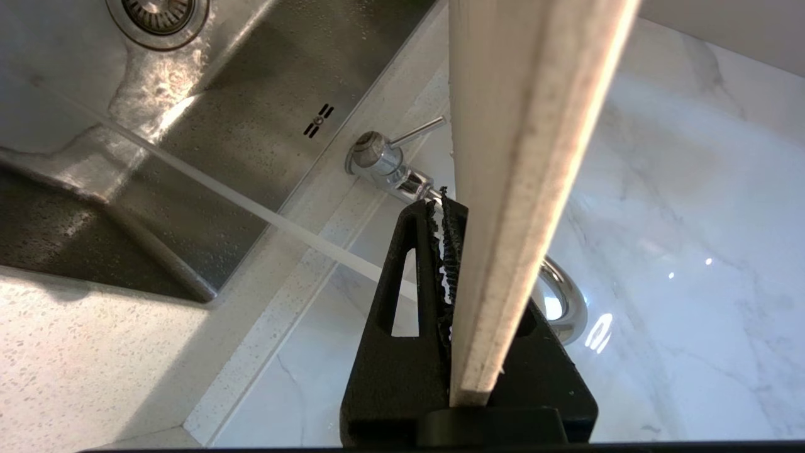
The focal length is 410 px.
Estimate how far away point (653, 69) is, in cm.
57.4
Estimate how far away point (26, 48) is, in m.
0.37
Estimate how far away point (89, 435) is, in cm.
37.4
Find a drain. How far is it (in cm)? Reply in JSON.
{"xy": [160, 24], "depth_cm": 45.6}
